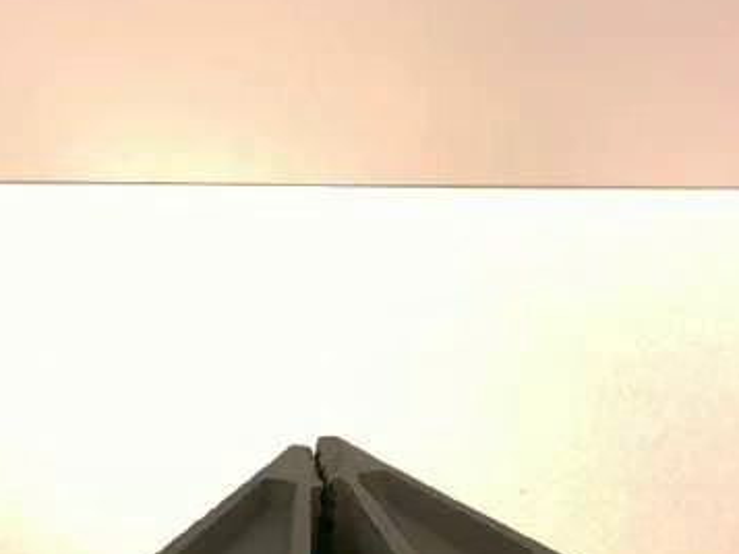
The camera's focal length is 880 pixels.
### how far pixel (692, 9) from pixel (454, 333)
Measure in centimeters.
about 20.4 cm

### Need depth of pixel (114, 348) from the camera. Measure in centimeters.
about 49.0 cm

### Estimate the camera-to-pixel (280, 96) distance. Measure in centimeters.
about 52.5 cm

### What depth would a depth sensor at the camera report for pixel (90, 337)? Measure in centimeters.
about 49.5 cm

